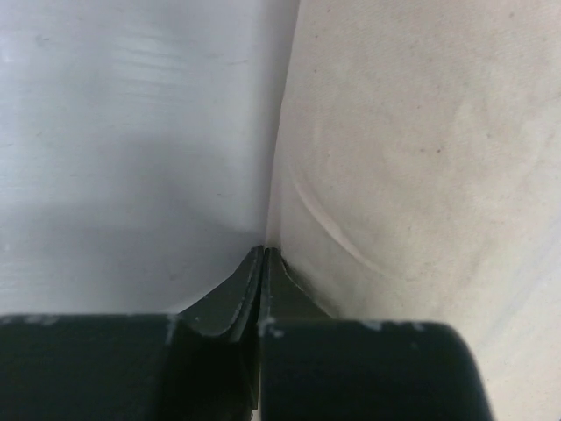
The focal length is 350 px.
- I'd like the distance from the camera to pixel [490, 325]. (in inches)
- 7.1 in
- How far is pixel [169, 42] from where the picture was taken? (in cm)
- 10.2 cm
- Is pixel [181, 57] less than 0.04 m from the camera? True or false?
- false
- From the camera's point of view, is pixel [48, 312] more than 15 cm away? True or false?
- false
